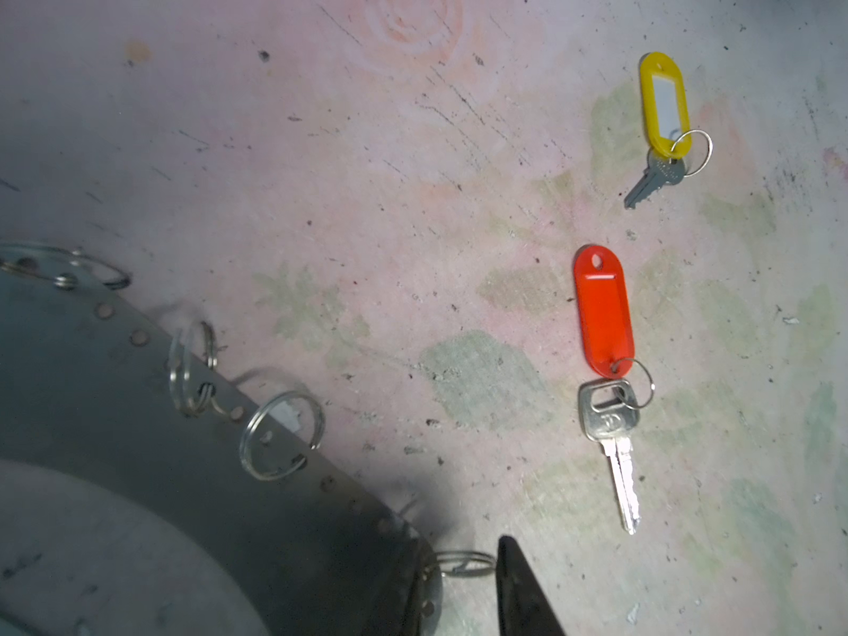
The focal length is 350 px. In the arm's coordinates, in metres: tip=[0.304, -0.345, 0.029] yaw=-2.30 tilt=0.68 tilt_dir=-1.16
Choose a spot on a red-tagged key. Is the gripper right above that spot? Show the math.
Red-tagged key: pixel (604, 314)
Going straight down, the gripper lands at: (436, 532)
Offset right in the picture ≈ 0.065 m
Offset up in the picture ≈ 0.068 m
Picture right, in the arm's axes = (cos(yaw), sin(yaw)) = (cos(-2.30), sin(-2.30)) = (-0.666, -0.746)
Picture up, in the arm's axes = (-sin(yaw), cos(yaw)) = (0.746, -0.666)
Move = offset right · picture right + offset up · picture up = 0.065 · (-0.666, -0.746) + 0.068 · (0.746, -0.666) = (0.007, -0.094) m
New position = tip + move = (0.304, -0.345) + (0.007, -0.094) = (0.311, -0.439) m
Length of the move = √(0.007² + (-0.094)²) = 0.094 m
Lined up (within 0.02 m)? 0.094 ≥ 0.02, so no
